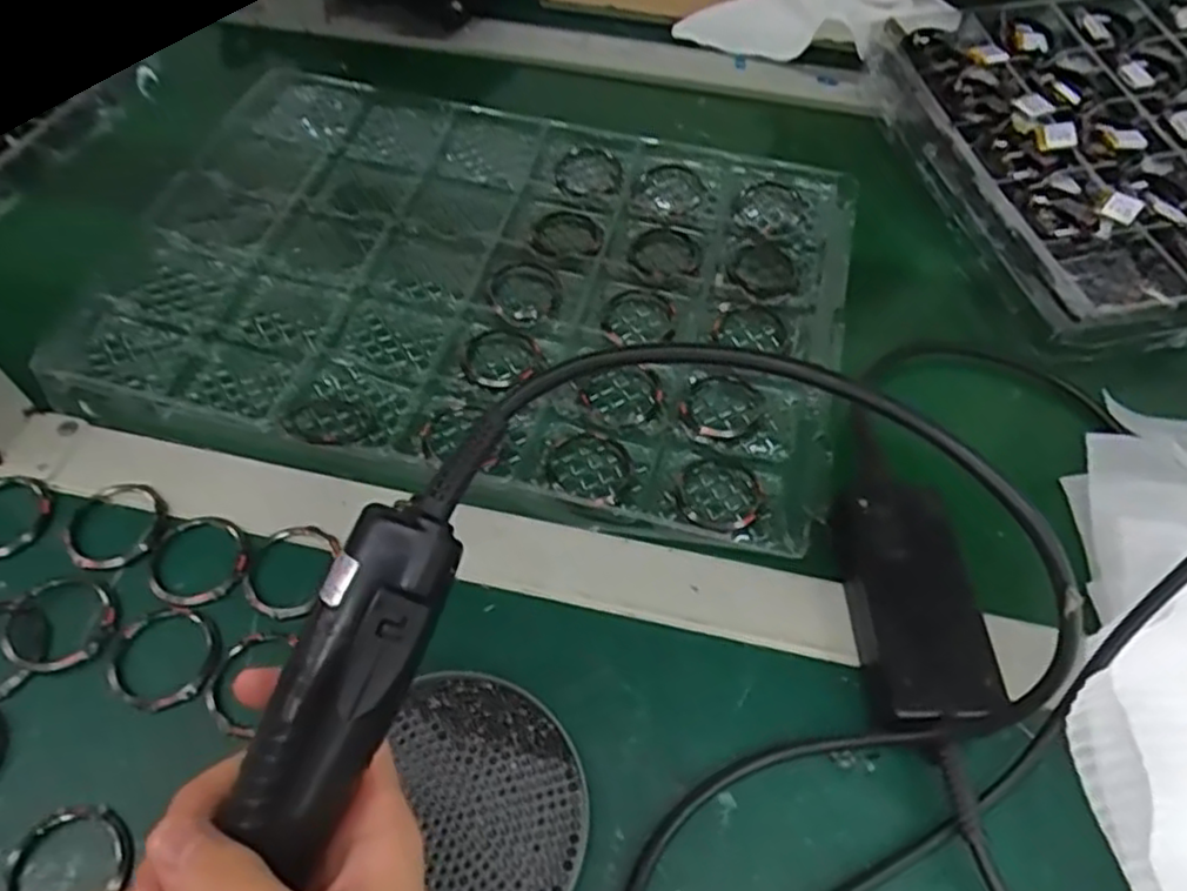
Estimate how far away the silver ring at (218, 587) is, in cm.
40.3
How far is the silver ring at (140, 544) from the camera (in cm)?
41.7
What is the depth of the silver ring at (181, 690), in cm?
37.5
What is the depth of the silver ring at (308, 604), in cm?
40.2
